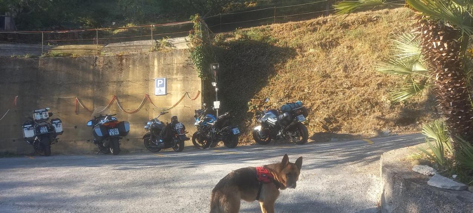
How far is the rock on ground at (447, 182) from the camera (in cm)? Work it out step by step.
Edges: (429, 178), (467, 188)
Real size ≈ 37.8 cm
Apparent size = √((467 − 429)² + (188 − 178)²) = 39 px
Focal length ≈ 340 px
Distance = focal length × real size / apparent size = 340 × 37.8 / 39 = 329.5 cm
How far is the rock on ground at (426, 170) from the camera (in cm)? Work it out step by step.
Edges: (413, 165), (436, 173)
Real size ≈ 26.6 cm
Apparent size = √((436 − 413)² + (173 − 165)²) = 24 px
Distance = focal length × real size / apparent size = 340 × 26.6 / 24 = 376.8 cm
